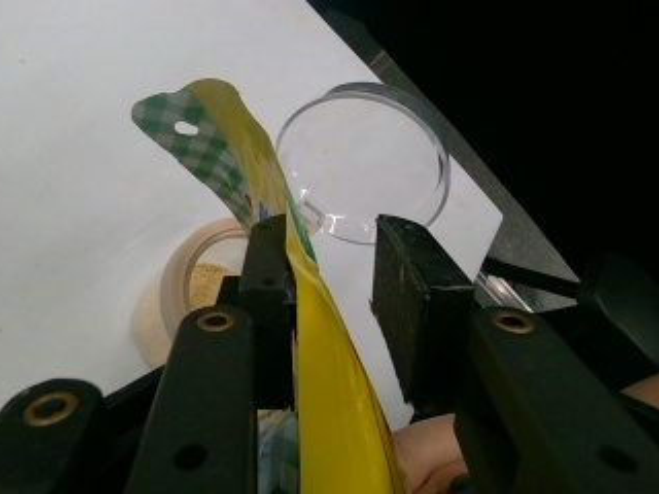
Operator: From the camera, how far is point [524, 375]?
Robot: Relative to the camera, point [524, 375] sits at a depth of 64 mm.
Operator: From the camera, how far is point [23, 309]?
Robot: Relative to the camera, point [23, 309] sits at a depth of 235 mm.
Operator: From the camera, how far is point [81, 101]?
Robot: Relative to the camera, point [81, 101] sits at a depth of 288 mm.
